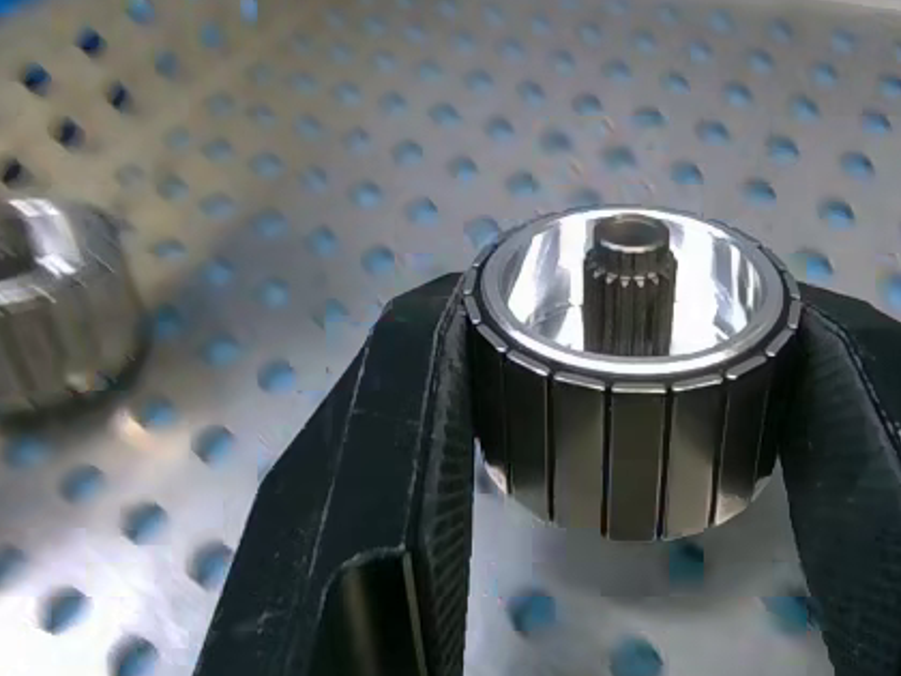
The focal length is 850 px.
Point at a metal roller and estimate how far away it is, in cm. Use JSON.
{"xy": [633, 331], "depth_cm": 9.0}
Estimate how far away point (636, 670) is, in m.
0.101
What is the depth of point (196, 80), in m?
0.212
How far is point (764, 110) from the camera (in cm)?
18.3
